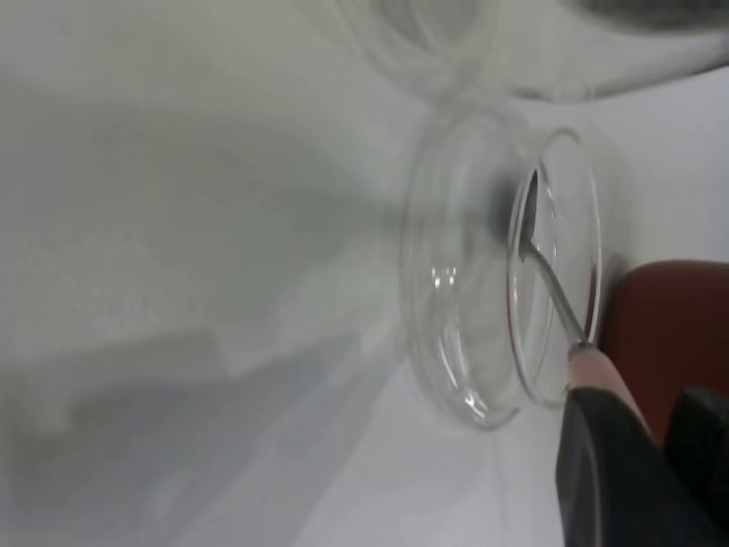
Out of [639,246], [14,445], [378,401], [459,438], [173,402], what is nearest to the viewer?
[14,445]

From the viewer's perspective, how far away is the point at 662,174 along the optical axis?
1.417ft

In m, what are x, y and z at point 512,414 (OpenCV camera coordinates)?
(0.048, 0.045, 0.238)

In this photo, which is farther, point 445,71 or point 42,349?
point 445,71

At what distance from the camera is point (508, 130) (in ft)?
0.732

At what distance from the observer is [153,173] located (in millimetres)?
108

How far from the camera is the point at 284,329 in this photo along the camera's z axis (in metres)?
0.135

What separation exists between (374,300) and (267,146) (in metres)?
0.048

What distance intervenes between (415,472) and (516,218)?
92mm

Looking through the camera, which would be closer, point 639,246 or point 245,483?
point 245,483

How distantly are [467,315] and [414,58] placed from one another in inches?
2.91

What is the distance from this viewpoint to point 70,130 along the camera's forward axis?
9.6 centimetres

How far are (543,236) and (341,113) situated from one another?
12.9cm

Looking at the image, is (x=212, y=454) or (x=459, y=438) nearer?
(x=212, y=454)

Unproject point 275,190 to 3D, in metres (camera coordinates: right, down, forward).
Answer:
(-0.018, -0.017, 0.131)

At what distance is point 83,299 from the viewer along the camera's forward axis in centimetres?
9.9

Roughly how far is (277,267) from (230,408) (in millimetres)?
28

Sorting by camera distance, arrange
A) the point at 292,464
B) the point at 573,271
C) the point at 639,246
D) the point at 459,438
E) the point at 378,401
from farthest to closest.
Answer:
1. the point at 639,246
2. the point at 573,271
3. the point at 459,438
4. the point at 378,401
5. the point at 292,464

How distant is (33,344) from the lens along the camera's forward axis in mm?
93

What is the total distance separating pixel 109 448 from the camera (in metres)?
0.104

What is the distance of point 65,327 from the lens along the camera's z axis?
97mm

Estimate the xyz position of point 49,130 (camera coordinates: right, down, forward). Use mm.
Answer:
(-43, -20, 93)

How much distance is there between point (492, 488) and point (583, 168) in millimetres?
141
